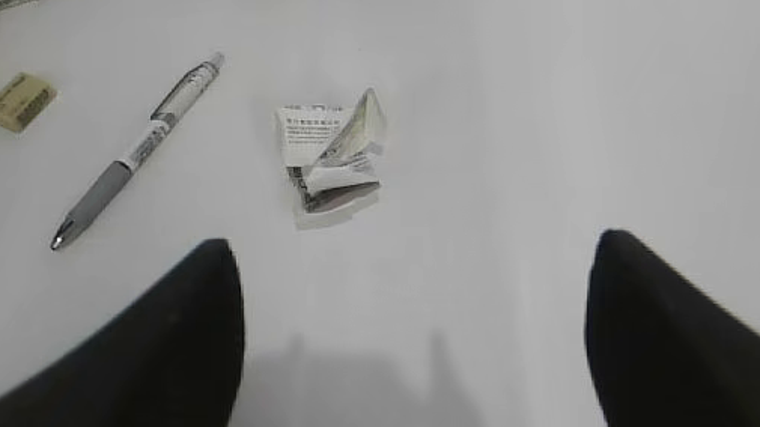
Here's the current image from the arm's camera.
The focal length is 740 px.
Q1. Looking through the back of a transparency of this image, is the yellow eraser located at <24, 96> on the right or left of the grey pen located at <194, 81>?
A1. right

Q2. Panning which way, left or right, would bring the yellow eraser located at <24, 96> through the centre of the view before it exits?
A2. left

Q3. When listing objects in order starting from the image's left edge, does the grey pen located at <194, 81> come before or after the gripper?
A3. before

